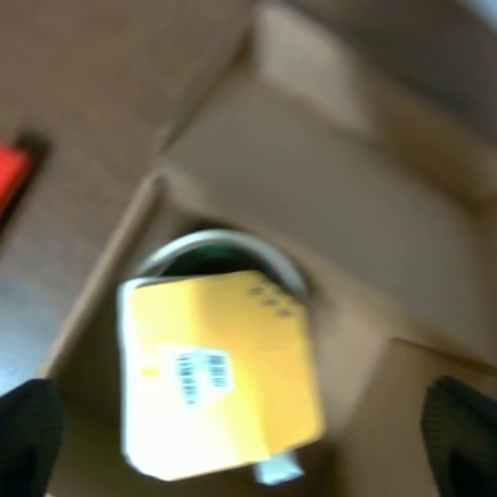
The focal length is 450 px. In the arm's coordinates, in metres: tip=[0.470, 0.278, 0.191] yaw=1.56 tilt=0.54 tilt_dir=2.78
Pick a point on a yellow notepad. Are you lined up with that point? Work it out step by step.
Yellow notepad: pixel (221, 391)
Going straight down, the gripper lands at: (194, 344)
Offset right in the image ~ 0.012 m
Offset up in the image ~ -0.020 m
Image right, in the arm's axes = (cos(yaw), sin(yaw)) = (cos(1.56), sin(1.56)) = (0.011, 1.000)
Image up, in the arm's axes = (-sin(yaw), cos(yaw)) = (-1.000, 0.011)
Move = offset right * image right + offset up * image up = 0.012 * (0.011, 1.000) + (-0.020) * (-1.000, 0.011) = (0.020, 0.012) m
Target = tip + move = (0.470, 0.278) + (0.020, 0.012) = (0.490, 0.290) m
Distance to move = sqrt(0.020**2 + 0.012**2) = 0.023 m
Lined up (within 0.02 m)? 0.023 >= 0.02, so no
